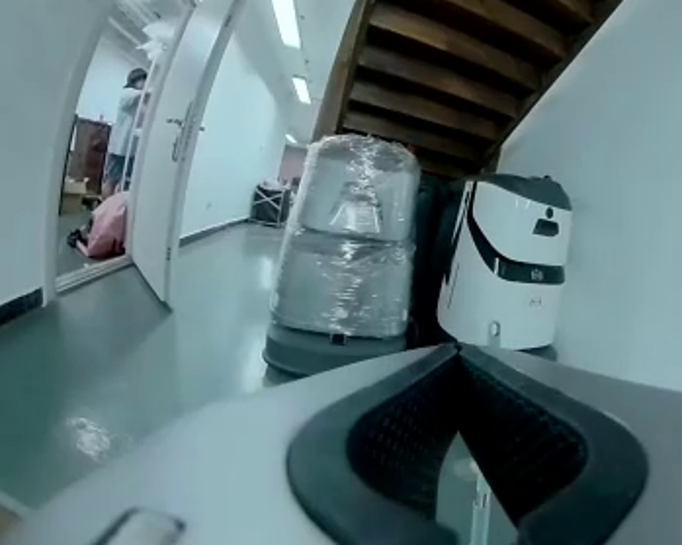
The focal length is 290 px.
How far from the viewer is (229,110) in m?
3.00

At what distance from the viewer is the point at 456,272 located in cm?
132.5

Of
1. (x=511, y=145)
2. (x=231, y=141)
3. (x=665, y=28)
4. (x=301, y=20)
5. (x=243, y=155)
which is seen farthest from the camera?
(x=243, y=155)

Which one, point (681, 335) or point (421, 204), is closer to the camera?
point (681, 335)

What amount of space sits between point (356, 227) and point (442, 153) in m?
1.32

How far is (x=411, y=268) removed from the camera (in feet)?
4.23

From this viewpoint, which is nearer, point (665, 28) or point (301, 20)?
point (665, 28)

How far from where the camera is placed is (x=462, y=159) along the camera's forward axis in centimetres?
207.8

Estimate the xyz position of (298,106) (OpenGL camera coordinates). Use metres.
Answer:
(-0.722, 2.222, -3.838)

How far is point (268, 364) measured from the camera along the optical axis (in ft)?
4.67

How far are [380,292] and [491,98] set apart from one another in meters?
1.45

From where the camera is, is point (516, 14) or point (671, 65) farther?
point (516, 14)

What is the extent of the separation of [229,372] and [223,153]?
2.72m

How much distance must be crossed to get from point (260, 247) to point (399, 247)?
2.84 meters

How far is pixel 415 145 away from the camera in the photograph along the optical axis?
2.02 meters

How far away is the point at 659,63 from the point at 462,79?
3.835ft

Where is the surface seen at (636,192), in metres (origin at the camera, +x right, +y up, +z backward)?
(1.206, 0.285, -0.784)

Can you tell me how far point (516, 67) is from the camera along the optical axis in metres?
1.25

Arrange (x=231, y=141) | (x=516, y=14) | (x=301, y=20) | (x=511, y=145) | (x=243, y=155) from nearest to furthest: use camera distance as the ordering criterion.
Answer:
(x=516, y=14), (x=511, y=145), (x=301, y=20), (x=231, y=141), (x=243, y=155)

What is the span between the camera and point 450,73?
4.825 feet

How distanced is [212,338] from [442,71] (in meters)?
1.99

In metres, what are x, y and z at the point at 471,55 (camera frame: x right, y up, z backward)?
(0.652, 1.215, -1.247)

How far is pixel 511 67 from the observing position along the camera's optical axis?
125.2 centimetres
